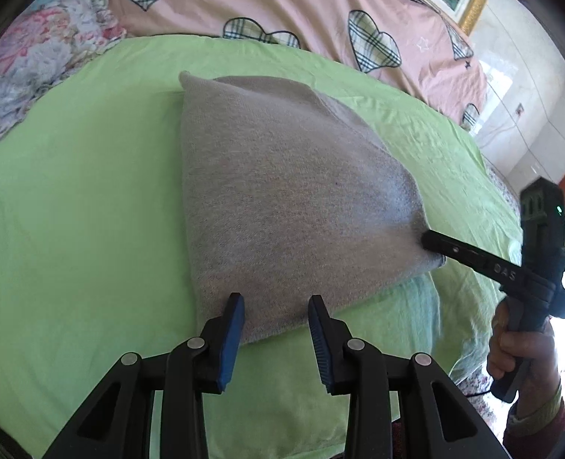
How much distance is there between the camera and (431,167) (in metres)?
0.397

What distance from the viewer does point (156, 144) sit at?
20.1 cm

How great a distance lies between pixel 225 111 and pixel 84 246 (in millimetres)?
156

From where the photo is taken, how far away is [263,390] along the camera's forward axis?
0.116 m

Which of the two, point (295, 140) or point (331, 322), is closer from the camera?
point (331, 322)

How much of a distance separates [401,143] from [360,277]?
40.0 centimetres

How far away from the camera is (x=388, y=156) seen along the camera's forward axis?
0.220 m

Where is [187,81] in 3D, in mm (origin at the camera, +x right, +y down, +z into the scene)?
(-103, -166, 201)

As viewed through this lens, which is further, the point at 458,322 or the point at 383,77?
the point at 383,77

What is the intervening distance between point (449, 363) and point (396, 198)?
0.191m

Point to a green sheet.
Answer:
(76, 215)

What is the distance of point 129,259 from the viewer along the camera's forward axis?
132 mm

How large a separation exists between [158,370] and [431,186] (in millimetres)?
446

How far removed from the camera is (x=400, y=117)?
1.587 feet

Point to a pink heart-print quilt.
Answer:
[318, 33]

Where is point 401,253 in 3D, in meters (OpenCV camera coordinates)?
(0.102, 0.019, 0.176)

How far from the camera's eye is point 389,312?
180mm

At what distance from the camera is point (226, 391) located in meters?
0.109

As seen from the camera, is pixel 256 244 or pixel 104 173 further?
pixel 104 173
